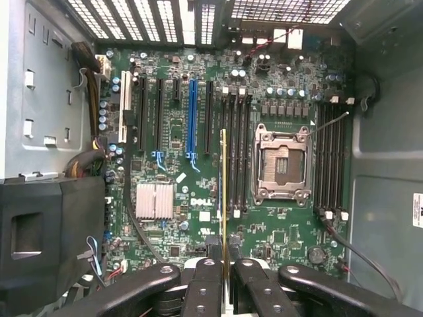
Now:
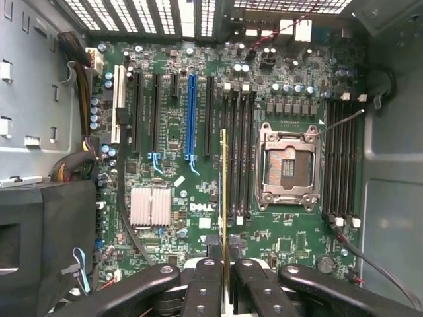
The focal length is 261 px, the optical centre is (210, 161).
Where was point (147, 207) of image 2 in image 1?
[151, 202]
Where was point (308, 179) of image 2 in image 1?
[301, 176]
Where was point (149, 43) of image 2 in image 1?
[153, 50]
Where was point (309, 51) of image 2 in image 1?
[301, 57]
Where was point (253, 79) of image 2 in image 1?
[249, 83]
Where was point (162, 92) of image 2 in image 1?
[165, 96]
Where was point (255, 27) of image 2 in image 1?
[251, 35]
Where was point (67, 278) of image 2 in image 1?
[80, 263]
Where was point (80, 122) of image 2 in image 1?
[90, 123]
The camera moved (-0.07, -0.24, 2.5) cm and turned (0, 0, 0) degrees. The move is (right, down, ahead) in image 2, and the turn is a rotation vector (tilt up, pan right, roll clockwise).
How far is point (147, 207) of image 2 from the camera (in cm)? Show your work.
Match in image 1: (151, 202)
Lens distortion: small
With the camera's turn undone = (151, 202) rotated by (0, 0, 0) degrees = (151, 202)
Shift in y = 202 - 207 = -5 px, too small to triangulate
Depth by eye ≈ 29.5 cm
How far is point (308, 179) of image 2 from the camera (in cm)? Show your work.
Match in image 1: (301, 176)
Lens distortion: small
With the camera's turn undone = (301, 176) rotated by (0, 0, 0) degrees = (301, 176)
Shift in x = 301 - 308 = -7 px, too small to triangulate
Depth by eye ≈ 30.9 cm
